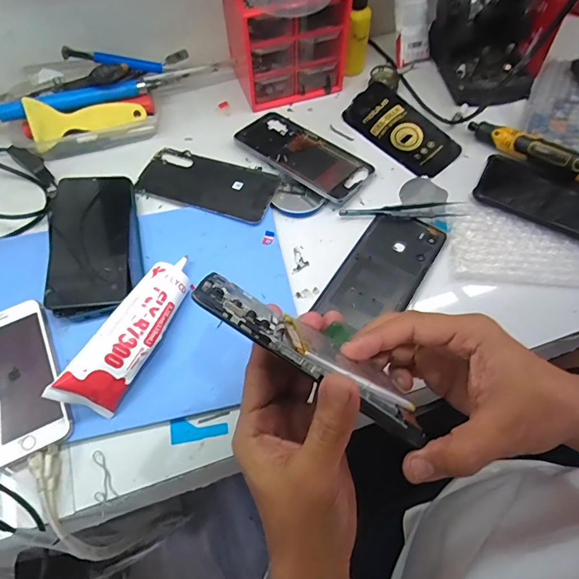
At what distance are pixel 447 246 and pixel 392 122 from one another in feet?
0.634

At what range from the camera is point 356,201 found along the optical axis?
18.69 inches

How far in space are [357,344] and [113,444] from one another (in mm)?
227

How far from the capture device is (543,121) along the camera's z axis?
516 millimetres

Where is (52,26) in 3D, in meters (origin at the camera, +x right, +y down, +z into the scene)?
(-0.270, -0.300, 0.482)

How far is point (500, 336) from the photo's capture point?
27.2cm

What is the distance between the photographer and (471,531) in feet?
1.069

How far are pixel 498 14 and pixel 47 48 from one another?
554mm

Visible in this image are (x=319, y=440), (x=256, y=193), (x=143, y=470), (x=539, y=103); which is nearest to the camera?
(x=319, y=440)

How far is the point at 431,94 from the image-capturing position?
56.1 cm

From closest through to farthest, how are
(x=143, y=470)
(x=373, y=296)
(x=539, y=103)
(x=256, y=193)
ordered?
(x=143, y=470) → (x=373, y=296) → (x=256, y=193) → (x=539, y=103)

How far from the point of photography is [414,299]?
406 mm

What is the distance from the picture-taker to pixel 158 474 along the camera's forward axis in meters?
0.339

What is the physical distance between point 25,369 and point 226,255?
0.206m

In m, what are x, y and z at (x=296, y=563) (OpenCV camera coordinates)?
(0.004, 0.155, 0.236)

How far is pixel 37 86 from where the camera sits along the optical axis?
1.629 ft

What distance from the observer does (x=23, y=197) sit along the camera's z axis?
475 mm

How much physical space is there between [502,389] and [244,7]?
1.465 feet

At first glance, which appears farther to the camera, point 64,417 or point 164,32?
point 164,32

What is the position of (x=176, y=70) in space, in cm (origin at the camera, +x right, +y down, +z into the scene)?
(-14.1, -27.4, 52.7)

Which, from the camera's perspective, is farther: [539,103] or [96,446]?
[539,103]

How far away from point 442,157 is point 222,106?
286mm

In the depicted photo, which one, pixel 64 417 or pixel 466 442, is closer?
pixel 466 442
